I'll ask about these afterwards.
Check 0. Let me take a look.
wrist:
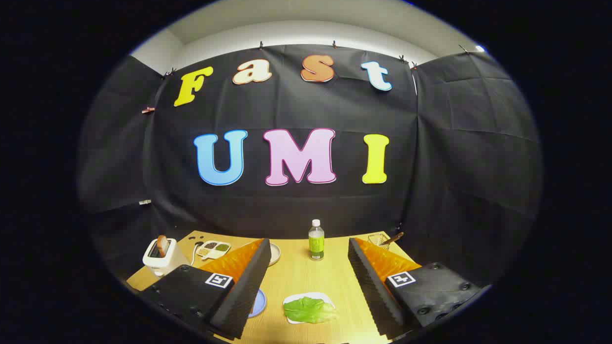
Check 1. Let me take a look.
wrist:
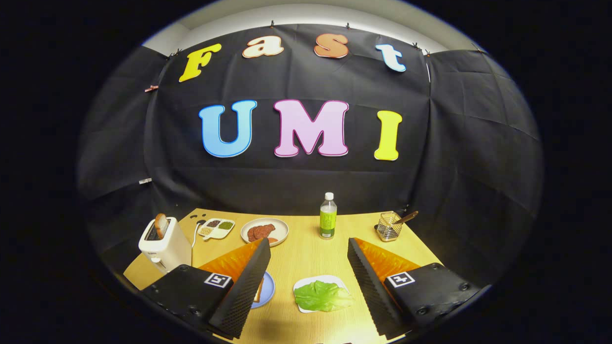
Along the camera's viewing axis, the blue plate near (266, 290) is 309 millimeters out.
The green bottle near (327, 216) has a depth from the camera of 549 millimeters.
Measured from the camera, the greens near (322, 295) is 281 millimeters away.
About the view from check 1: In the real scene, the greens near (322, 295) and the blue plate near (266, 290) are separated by 151 millimeters, point to point.
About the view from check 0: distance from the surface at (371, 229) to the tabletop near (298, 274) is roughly 574 millimeters
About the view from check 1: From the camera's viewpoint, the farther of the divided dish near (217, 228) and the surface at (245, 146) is the surface at (245, 146).
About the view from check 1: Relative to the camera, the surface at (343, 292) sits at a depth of 287 millimeters.
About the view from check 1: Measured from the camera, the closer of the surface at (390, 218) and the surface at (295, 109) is the surface at (390, 218).
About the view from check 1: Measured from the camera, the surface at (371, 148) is 781 millimeters away.
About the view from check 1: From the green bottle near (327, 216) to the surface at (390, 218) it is 306 millimeters.
